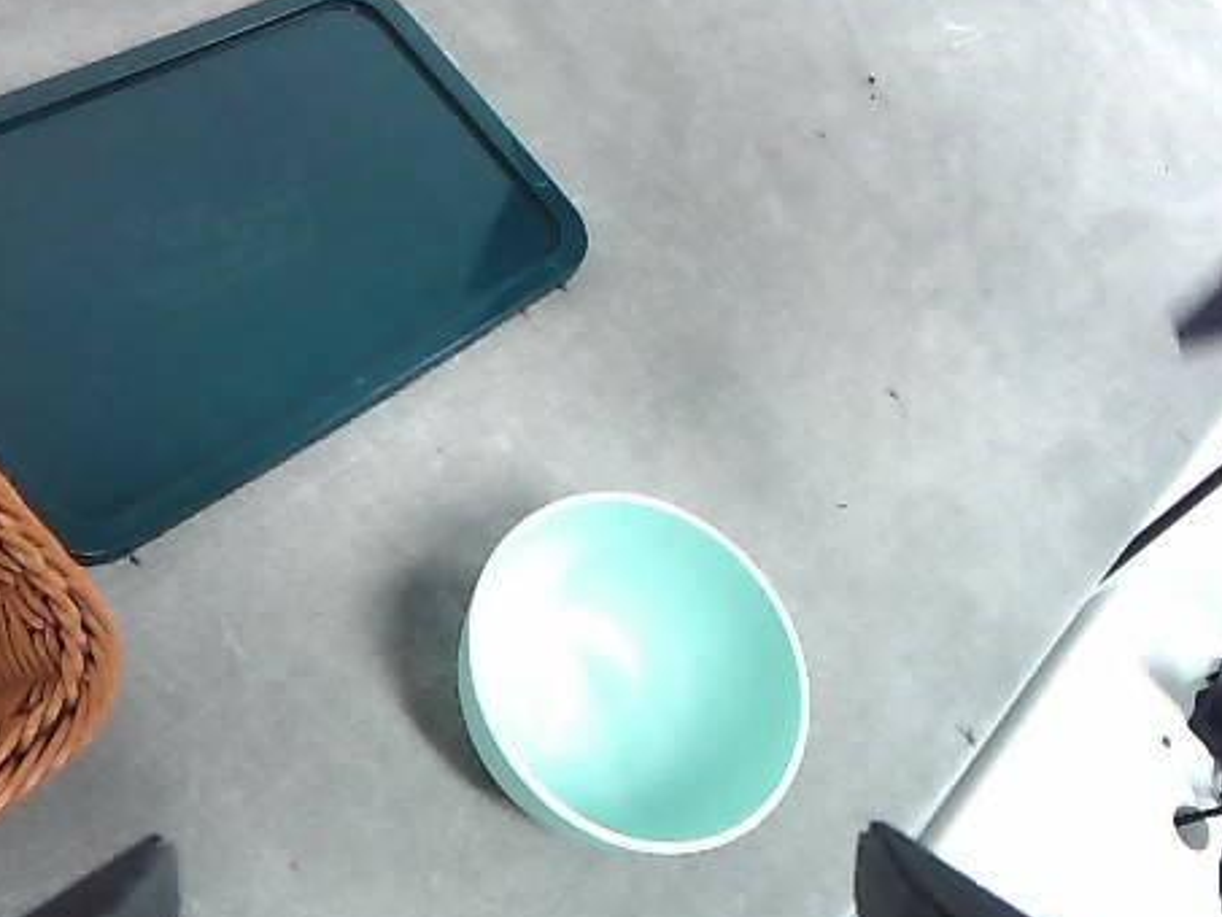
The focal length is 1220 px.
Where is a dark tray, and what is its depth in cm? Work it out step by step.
Pixel: (192, 246)
Edge pixels: (89, 62), (322, 438)
Size in pixels = sqrt((322 - 89)**2 + (438 - 62)**2) = 442 px
Physical size ~ 17.1 cm
Depth = focal length * physical size / size in pixels = 1220 * 17.1 / 442 = 47.2 cm
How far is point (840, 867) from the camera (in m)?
0.454
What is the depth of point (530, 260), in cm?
50.9
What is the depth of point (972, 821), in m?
0.482
